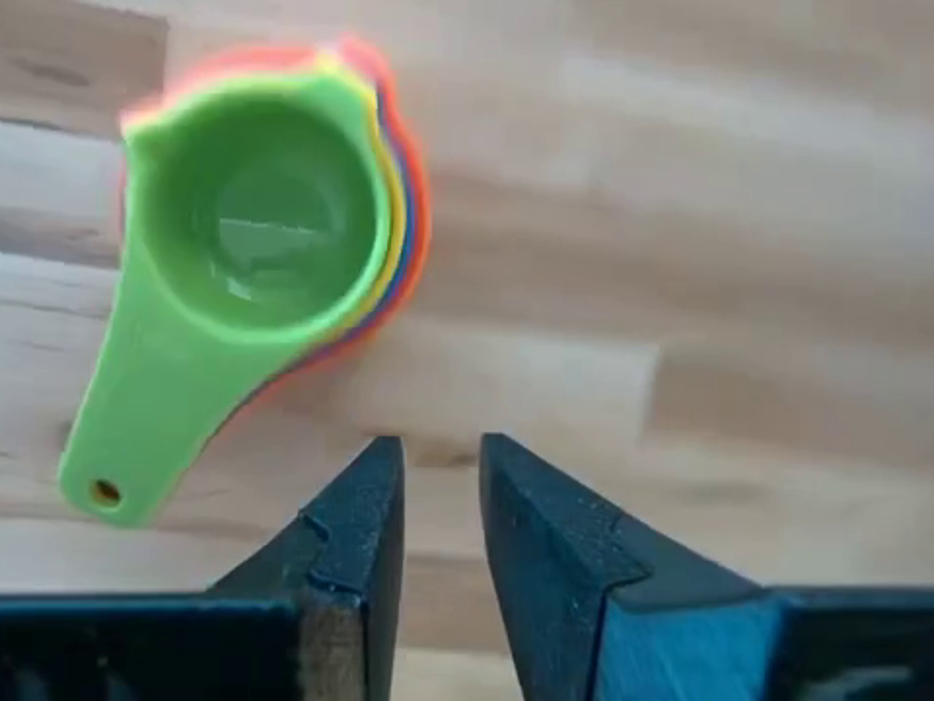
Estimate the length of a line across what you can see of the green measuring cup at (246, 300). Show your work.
Real size ≈ 5.8 cm
Endpoints: (121, 275), (341, 319)
Apparent size = √((341 - 121)² + (319 - 275)²) = 224 px
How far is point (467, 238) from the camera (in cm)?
23.2
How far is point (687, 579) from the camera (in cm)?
6.0
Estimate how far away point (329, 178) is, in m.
0.18
